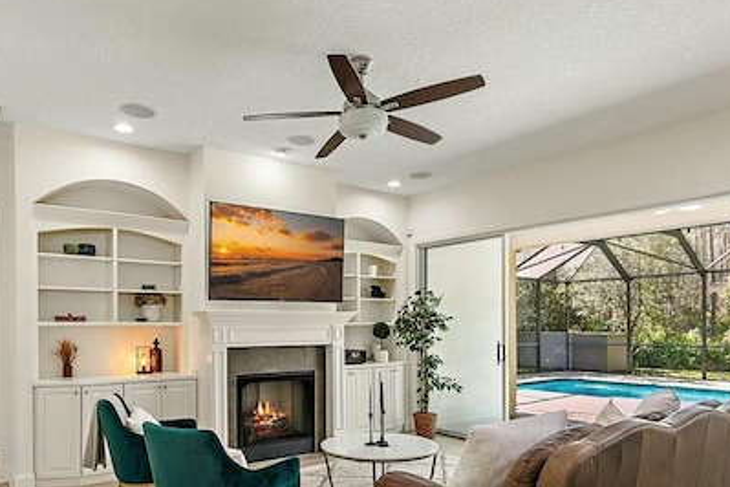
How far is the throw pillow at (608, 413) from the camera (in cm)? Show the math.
Opposite edges: (594, 423), (617, 405)
Actual span ≈ 14.4 cm
Span in pixels = √((617 - 594)² + (423 - 405)²) = 29 px
Focal length ≈ 560 px
Distance = focal length × actual span / span in pixels = 560 × 14.4 / 29 = 278.1 cm
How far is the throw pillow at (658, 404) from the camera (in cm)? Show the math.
Opposite edges: (634, 408), (680, 404)
Actual span ≈ 23.5 cm
Span in pixels = √((680 - 634)² + (408 - 404)²) = 46 px
Distance = focal length × actual span / span in pixels = 560 × 23.5 / 46 = 286.1 cm
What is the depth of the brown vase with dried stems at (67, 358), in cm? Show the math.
Opposite edges: (69, 339), (63, 377)
Actual span ≈ 34.9 cm
Span in pixels = √((69 - 63)² + (377 - 339)²) = 38 px
Distance = focal length × actual span / span in pixels = 560 × 34.9 / 38 = 514.3 cm
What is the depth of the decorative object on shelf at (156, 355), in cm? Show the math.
Opposite edges: (156, 337), (156, 373)
Actual span ≈ 34.4 cm
Span in pixels = 373 - 337 = 36 px
Distance = focal length × actual span / span in pixels = 560 × 34.4 / 36 = 535.1 cm
